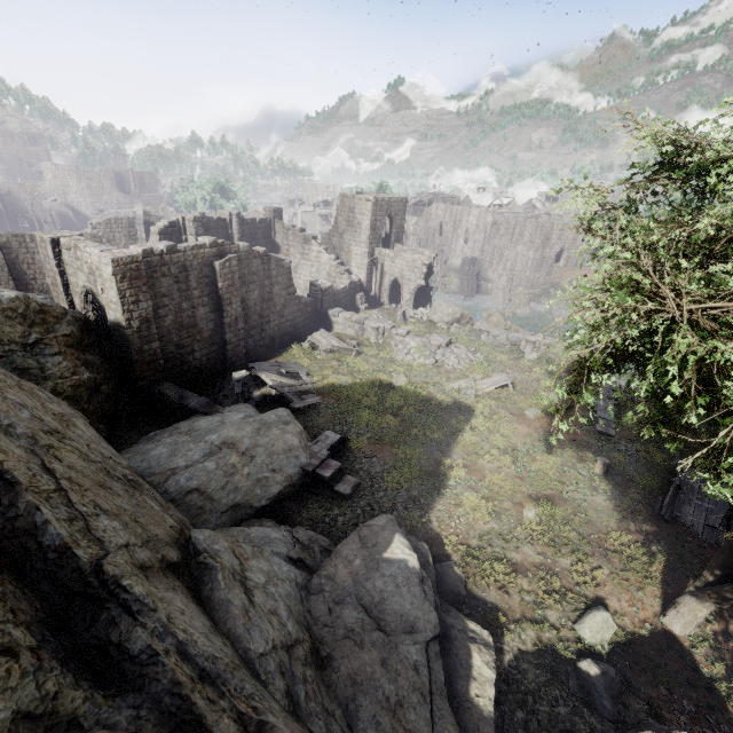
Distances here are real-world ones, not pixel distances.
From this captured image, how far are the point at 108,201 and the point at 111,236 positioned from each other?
51.8 meters

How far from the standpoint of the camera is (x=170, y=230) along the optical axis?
1027 inches

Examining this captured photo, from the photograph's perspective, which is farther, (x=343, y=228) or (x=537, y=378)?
(x=343, y=228)

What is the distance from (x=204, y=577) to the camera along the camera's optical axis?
23.0 ft

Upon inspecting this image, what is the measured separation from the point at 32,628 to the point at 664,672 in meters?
12.0

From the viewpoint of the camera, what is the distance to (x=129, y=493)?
868 centimetres

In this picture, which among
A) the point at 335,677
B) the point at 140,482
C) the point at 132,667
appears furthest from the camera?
the point at 140,482

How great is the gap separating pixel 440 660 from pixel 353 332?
2256 cm

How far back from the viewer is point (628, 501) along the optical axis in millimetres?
13039

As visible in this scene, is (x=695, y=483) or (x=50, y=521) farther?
(x=695, y=483)

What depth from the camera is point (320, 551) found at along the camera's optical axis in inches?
400

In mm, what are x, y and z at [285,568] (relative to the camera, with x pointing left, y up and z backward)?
(1947, -4874, -8836)

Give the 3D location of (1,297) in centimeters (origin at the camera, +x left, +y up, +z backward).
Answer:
(1183, 225, -1188)

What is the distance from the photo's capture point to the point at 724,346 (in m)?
3.37

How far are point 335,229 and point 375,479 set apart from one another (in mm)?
29480

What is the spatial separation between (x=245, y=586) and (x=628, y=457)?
51.2ft

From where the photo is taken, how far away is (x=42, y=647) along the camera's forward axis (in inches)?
162

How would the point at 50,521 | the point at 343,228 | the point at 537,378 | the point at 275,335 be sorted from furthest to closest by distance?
the point at 343,228
the point at 275,335
the point at 537,378
the point at 50,521

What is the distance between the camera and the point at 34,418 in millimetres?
7887

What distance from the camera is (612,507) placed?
1287cm

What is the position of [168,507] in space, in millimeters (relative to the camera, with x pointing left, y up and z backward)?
(5416, -3877, -10047)

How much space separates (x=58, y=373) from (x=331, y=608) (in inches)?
467

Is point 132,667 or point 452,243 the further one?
point 452,243
